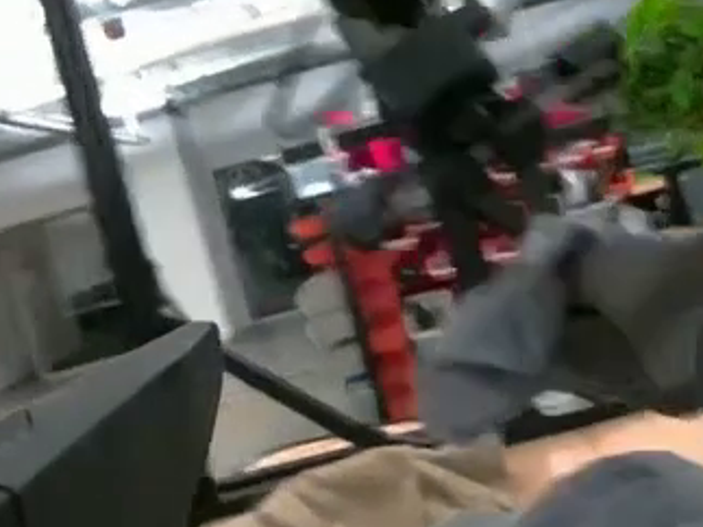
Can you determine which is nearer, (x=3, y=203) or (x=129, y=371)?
(x=129, y=371)

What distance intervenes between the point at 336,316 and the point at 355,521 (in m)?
2.336

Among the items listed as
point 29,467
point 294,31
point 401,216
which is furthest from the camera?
point 294,31

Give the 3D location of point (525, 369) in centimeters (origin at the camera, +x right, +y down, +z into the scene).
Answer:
(8.7, 5.2, 34.7)

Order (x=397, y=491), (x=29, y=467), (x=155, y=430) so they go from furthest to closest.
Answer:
(x=397, y=491) > (x=155, y=430) > (x=29, y=467)

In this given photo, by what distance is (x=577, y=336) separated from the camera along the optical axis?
1.120 ft

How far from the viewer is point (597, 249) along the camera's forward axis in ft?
1.088

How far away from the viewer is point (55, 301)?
5235 millimetres

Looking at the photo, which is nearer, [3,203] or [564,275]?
[564,275]

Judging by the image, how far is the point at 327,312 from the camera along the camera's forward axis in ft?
9.684

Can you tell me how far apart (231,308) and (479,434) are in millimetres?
4970

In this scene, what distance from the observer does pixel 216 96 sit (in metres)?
5.155

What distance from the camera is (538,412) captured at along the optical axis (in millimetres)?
768

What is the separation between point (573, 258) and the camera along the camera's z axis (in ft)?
1.114

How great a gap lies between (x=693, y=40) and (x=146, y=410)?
0.613 meters

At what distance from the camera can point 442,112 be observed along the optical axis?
371 millimetres

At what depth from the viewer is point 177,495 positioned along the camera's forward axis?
9.2 centimetres

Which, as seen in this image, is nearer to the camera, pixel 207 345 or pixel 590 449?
pixel 207 345

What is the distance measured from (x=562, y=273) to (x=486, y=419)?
0.271 feet

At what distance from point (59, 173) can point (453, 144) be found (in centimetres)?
517.4

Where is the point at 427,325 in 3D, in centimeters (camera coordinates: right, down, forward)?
(31.4, 24.8, 286.6)

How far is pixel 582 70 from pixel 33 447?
0.351 meters

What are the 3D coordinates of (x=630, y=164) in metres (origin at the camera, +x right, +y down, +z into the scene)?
(0.929, -0.330, 2.277)
